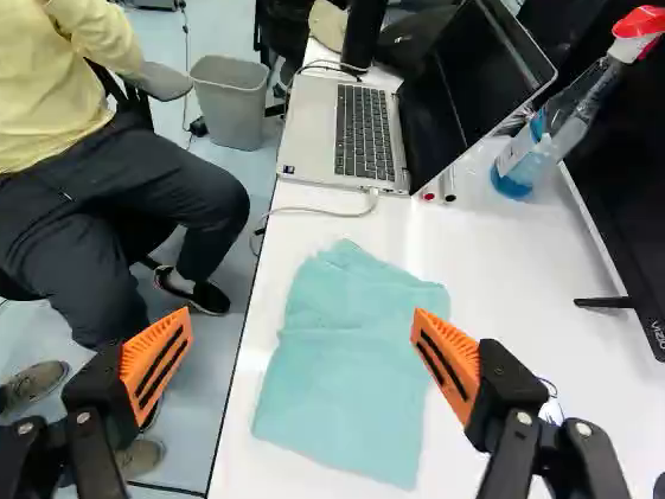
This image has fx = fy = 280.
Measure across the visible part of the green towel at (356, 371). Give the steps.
Physical size: about 23.4 cm
Opposite edges: (329, 465), (387, 265)
Apparent size = sqrt((387 - 329)^2 + (465 - 265)^2) = 208 px
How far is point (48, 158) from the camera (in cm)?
59.7
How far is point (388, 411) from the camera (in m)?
0.286
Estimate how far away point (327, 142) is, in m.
0.504
